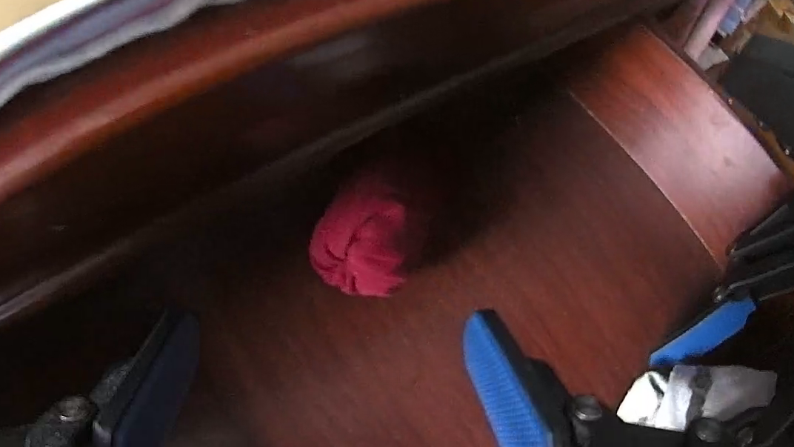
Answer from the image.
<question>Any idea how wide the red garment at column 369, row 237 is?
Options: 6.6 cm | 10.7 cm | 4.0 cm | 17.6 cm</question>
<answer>4.0 cm</answer>
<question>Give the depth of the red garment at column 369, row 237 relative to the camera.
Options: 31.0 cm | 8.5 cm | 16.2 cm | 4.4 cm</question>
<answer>16.2 cm</answer>
